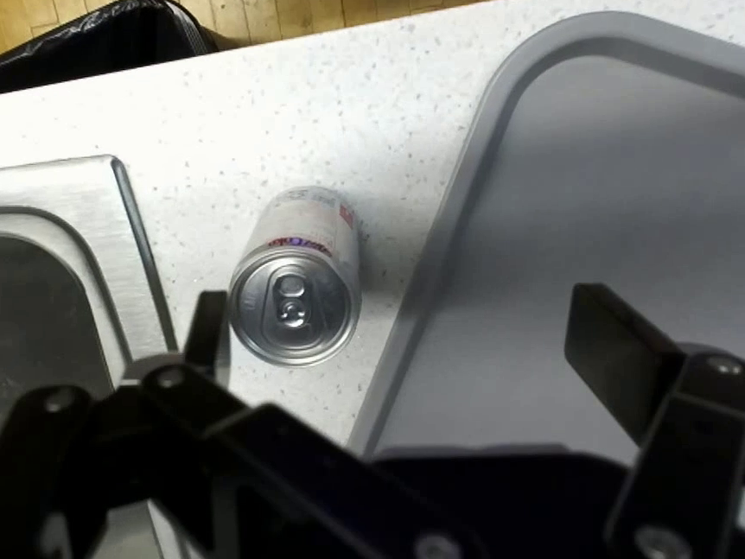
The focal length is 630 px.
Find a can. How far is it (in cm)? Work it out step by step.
Position in the image: (296, 276)
Endpoints: (232, 276), (358, 276)
Span in the image = 358 - 232 = 126 px
Physical span: about 5.2 cm
Depth = focal length * physical span / span in the image = 630 * 5.2 / 126 = 26.0 cm
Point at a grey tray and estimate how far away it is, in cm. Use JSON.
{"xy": [641, 177], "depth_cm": 32.9}
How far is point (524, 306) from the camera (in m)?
0.36
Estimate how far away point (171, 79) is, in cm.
34.1
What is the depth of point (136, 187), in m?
0.36
